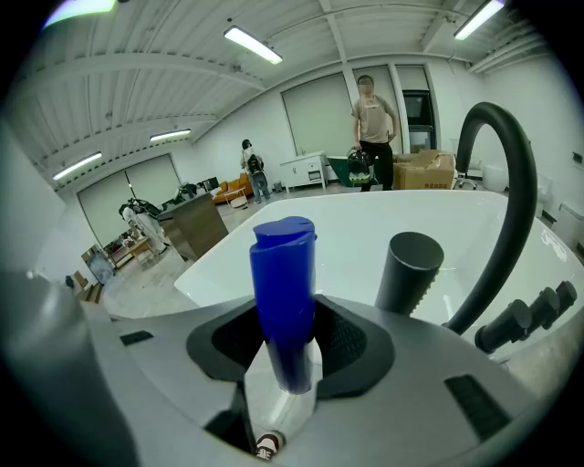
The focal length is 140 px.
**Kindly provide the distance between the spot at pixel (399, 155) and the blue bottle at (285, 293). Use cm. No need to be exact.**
Looks like 318 cm.

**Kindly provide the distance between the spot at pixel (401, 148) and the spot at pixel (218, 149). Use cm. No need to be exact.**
Looks like 554 cm.

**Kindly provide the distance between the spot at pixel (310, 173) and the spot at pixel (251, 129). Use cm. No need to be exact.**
Looks like 237 cm.

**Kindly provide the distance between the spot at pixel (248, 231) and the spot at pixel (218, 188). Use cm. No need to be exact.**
Looks like 530 cm.

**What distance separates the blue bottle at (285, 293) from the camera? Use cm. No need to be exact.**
Approximately 6 cm.

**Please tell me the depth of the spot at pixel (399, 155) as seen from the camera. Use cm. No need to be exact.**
The camera is 204 cm from the spot at pixel (399, 155).

